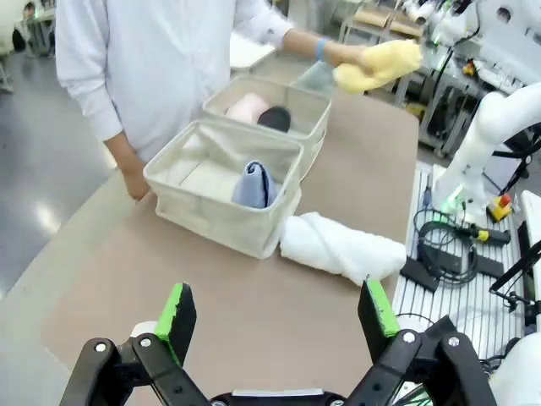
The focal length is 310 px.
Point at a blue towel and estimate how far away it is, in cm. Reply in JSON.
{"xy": [254, 190], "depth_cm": 49.7}
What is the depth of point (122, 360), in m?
0.088
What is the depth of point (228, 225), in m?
0.569
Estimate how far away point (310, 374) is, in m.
0.462
